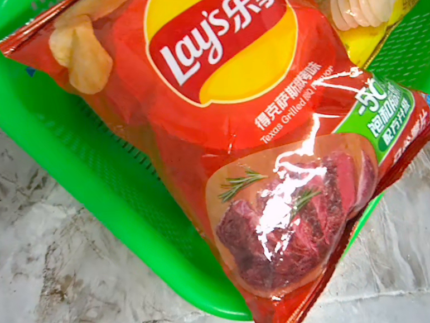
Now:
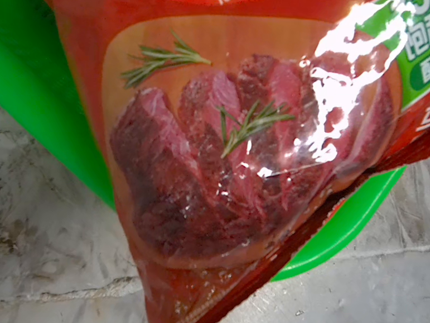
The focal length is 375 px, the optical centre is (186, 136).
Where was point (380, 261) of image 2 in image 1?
[358, 304]
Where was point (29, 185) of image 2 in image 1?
[76, 247]
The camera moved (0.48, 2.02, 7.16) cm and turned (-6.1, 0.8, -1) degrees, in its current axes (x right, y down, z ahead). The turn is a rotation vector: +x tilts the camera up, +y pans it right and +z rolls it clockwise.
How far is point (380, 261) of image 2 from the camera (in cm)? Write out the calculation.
Match in image 1: (358, 304)
Lens distortion: small, but non-square pixels can throw off triangulation
Depth: about 26.2 cm
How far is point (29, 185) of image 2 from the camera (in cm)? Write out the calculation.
Match in image 1: (76, 247)
Lens distortion: small, but non-square pixels can throw off triangulation
Depth: about 23.1 cm
